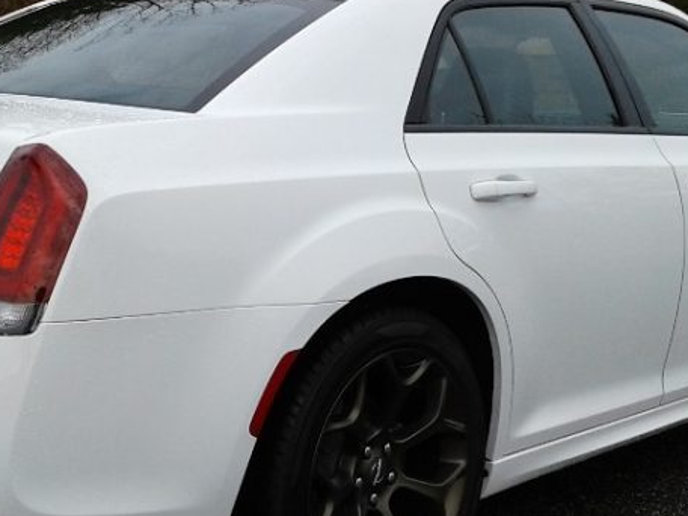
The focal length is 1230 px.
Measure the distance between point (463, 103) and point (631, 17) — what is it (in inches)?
40.7

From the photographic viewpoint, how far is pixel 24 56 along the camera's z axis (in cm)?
321

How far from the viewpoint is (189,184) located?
8.04 ft

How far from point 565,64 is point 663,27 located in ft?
2.14

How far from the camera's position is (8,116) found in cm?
256

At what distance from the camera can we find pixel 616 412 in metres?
3.49

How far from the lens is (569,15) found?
12.1 ft

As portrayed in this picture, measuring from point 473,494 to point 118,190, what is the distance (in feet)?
4.10

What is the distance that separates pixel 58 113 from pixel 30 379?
650 millimetres

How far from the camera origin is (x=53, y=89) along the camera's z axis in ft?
9.67

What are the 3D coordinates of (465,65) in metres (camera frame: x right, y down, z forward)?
(0.32, -0.51, 3.26)

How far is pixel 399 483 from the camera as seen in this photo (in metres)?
2.91

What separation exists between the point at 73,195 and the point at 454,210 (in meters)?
1.00

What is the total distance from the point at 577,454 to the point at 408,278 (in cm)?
91

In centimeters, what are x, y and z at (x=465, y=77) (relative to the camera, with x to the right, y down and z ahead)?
(32, -48, 324)

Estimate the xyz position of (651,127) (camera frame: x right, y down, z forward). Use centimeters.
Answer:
(92, -39, 372)

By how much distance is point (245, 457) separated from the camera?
251 centimetres

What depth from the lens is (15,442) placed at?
2234mm
